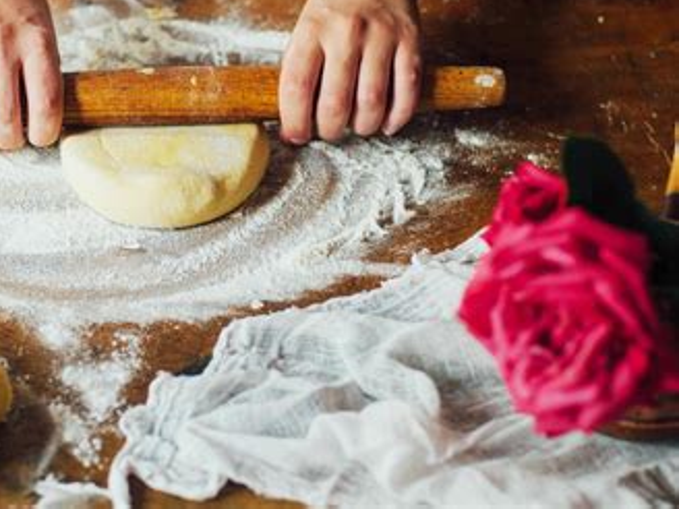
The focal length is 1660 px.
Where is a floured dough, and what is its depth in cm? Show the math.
Position in the image: (166, 172)
Opposite edges: (65, 174), (266, 166)
Size in pixels = √((266 − 65)² + (174 − 166)²) = 201 px
Physical size ≈ 12.5 cm
Distance from the camera = focal length × physical size ÷ size in pixels = 1660 × 12.5 ÷ 201 = 103.2 cm
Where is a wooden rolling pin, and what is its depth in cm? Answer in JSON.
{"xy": [166, 98], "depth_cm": 104.1}
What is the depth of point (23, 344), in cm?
96.5
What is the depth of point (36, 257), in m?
1.020
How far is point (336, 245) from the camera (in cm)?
102.0
